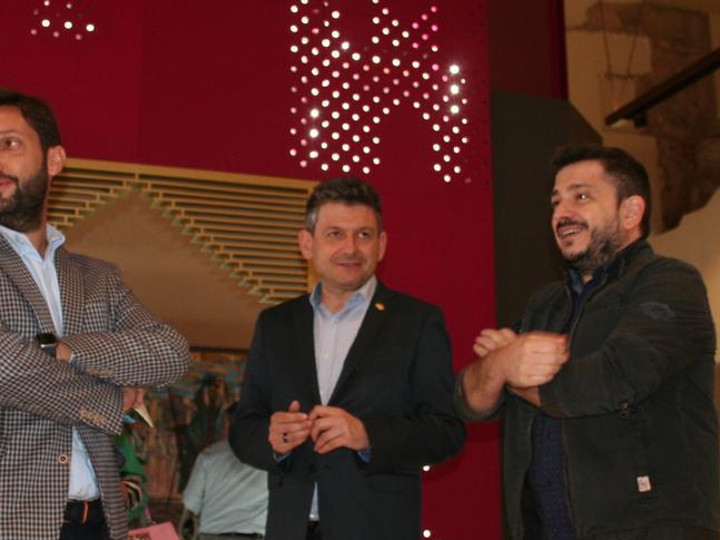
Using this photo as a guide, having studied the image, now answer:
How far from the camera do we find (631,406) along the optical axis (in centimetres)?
231

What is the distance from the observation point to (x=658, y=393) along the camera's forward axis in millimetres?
2340

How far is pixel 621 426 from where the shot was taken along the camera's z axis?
2.30 meters

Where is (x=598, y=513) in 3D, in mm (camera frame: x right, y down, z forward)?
(472, 484, 2239)

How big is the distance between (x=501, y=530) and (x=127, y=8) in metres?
2.70

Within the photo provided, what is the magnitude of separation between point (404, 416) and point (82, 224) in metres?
3.04

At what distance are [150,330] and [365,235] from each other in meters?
0.85

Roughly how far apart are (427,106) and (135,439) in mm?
2947

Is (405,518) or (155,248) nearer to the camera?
(405,518)

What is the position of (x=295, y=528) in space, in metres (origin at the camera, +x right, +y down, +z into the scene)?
(-0.17, 0.67, 2.89)

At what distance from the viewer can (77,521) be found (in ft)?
7.77

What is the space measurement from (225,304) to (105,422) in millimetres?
4296

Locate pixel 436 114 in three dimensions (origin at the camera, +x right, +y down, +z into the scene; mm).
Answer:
(340, -694, 4967)

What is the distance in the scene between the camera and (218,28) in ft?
15.2

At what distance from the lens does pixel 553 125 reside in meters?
5.35

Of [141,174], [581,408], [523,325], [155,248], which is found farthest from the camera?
[155,248]

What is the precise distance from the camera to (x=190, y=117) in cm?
453

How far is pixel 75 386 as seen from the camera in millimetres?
2295

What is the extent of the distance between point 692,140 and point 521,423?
9811 mm

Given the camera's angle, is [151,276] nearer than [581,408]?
No

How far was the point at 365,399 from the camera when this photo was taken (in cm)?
303

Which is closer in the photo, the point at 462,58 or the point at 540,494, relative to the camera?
the point at 540,494

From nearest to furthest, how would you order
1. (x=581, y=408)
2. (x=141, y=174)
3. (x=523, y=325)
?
1. (x=581, y=408)
2. (x=523, y=325)
3. (x=141, y=174)
